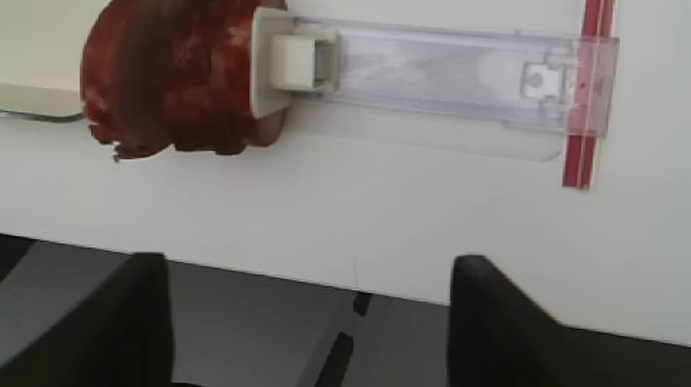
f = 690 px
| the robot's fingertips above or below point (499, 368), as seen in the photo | above |
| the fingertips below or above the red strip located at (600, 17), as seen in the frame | below |
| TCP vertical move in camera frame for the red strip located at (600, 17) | up |
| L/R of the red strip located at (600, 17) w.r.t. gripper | right |
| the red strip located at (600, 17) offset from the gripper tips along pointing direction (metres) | 0.163 |
